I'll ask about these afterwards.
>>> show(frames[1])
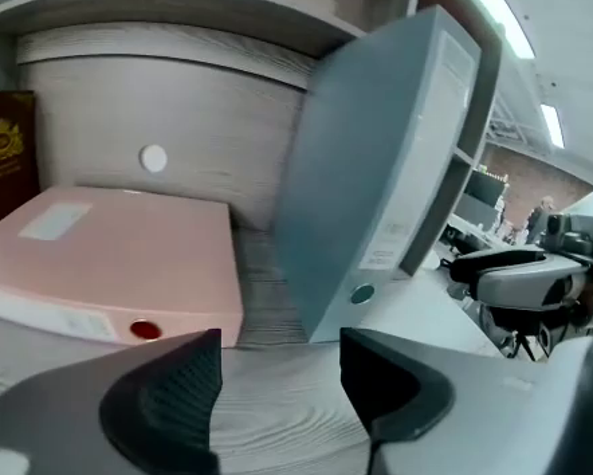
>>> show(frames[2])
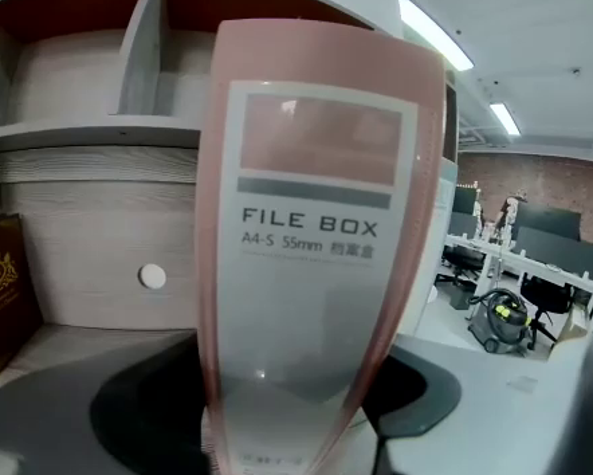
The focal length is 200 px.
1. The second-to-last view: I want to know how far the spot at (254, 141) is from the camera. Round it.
32 centimeters
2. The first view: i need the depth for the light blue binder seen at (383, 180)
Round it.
14 centimeters
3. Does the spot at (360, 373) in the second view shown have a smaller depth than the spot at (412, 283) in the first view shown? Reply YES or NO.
YES
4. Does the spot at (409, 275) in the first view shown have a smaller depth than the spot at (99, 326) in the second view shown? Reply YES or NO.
NO
